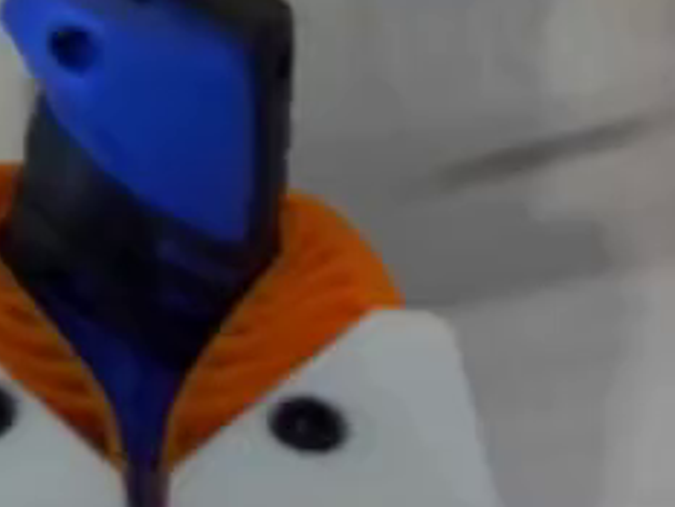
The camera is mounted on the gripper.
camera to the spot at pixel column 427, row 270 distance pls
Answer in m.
The depth is 0.270 m.
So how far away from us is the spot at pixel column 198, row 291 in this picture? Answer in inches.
Roughly 6.1 in.
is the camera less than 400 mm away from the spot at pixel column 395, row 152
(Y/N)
Y.
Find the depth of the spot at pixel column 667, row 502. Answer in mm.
It's about 308 mm away.
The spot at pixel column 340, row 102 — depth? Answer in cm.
Looks like 24.8 cm.
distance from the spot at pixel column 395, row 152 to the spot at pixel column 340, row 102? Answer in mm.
Around 18 mm.
